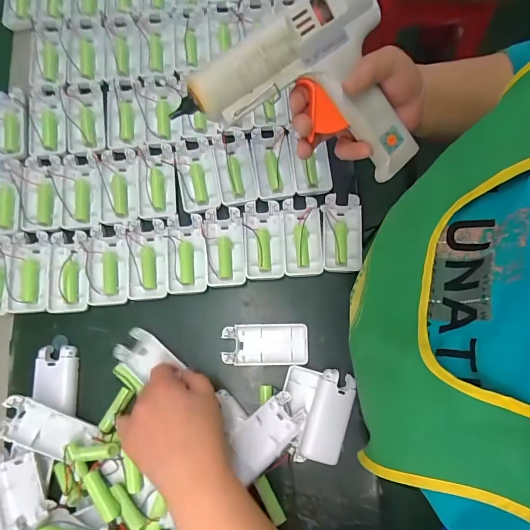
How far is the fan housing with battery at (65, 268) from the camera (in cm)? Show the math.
Endpoints: (77, 233), (73, 312)
Real span ≈ 9.2 cm
Apparent span = √((77 - 73)² + (312 - 233)²) = 79 px
Focal length ≈ 380 px
Distance from the camera = focal length × real span / apparent span = 380 × 9.2 / 79 = 44.3 cm
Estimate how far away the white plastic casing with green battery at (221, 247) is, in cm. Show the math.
Endpoints: (223, 209), (231, 286)
Real span ≈ 9.2 cm
Apparent span = √((231 - 223)² + (286 - 209)²) = 77 px
Distance from the camera = focal length × real span / apparent span = 380 × 9.2 / 77 = 45.4 cm
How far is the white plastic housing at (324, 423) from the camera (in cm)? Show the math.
Endpoints: (336, 370), (313, 462)
Real span ≈ 10.1 cm
Apparent span = √((336 - 313)² + (462 - 370)²) = 95 px
Distance from the camera = focal length × real span / apparent span = 380 × 10.1 / 95 = 40.4 cm
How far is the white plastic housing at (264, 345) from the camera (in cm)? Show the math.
Endpoints: (221, 352), (308, 350)
Real span ≈ 9.8 cm
Apparent span = √((308 - 221)² + (352 - 350)²) = 87 px
Distance from the camera = focal length × real span / apparent span = 380 × 9.8 / 87 = 42.8 cm
